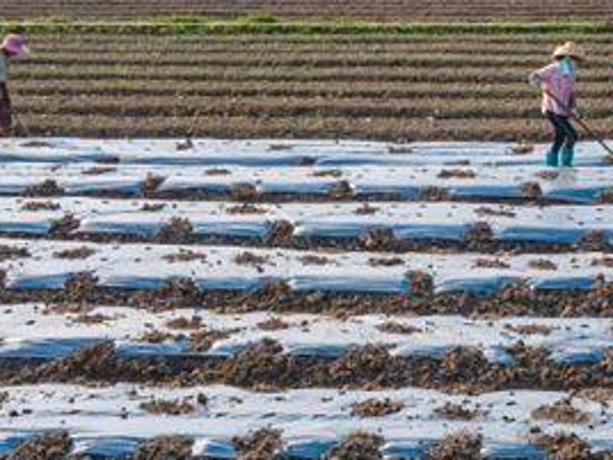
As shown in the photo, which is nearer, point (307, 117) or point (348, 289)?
point (348, 289)

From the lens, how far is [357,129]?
13.5m

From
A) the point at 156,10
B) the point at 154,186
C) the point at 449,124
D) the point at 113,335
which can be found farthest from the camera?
the point at 156,10

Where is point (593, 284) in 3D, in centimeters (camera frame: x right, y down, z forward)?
(209, 40, 815)

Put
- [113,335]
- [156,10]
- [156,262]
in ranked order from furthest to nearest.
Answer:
[156,10] → [156,262] → [113,335]

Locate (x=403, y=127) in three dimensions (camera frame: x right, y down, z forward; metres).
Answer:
(1.16, -1.22, 13.58)

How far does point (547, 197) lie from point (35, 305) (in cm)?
450

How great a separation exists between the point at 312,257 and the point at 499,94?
6.74 meters

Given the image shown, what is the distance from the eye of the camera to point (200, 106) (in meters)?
15.3

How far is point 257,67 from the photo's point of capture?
57.8 ft

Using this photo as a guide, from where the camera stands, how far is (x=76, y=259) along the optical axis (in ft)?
30.9

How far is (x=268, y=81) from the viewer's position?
16.6 metres

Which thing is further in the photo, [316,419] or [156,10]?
[156,10]

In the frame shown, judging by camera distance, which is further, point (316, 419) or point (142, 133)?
point (142, 133)

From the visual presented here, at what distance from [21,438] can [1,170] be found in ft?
19.4

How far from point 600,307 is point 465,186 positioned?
292 cm

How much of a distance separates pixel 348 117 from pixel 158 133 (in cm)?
227

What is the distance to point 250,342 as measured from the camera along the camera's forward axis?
7.60m

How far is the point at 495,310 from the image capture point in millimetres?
8029

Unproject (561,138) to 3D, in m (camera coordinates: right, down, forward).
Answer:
(2.48, -0.90, 10.96)

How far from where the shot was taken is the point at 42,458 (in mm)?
6403

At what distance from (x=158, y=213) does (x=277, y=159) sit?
199cm

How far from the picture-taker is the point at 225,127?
1393 cm
